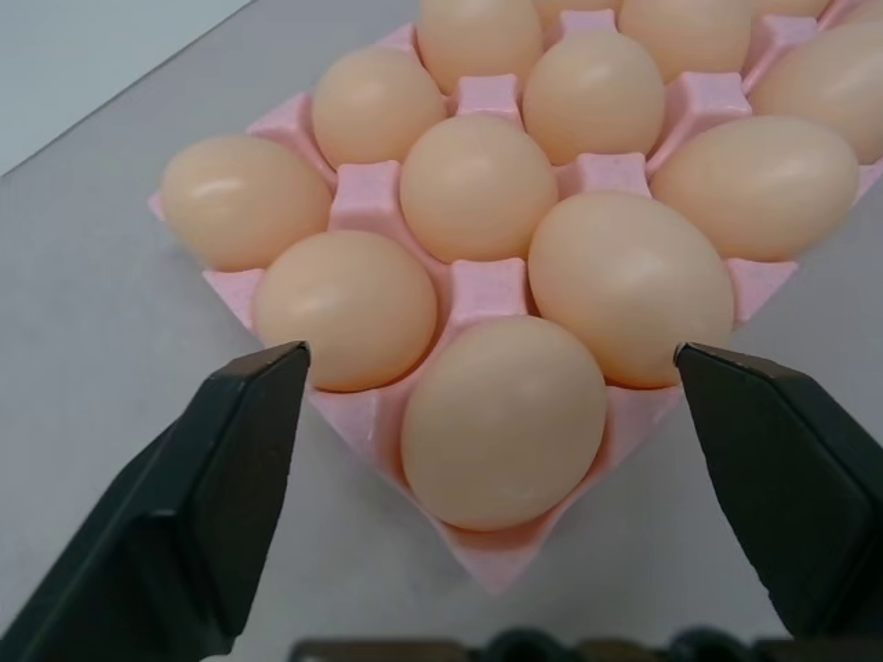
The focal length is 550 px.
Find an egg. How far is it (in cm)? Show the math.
Location: (504, 414)
Edge pixels: (454, 524), (554, 324)
Apparent size = √((554 − 454)² + (524 − 324)²) = 224 px
Physical size ≈ 4.3 cm
Depth = focal length × physical size / apparent size = 550 × 4.3 / 224 = 10.6 cm
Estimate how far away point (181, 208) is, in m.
0.128
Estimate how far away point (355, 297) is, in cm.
11.3
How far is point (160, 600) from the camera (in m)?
0.061
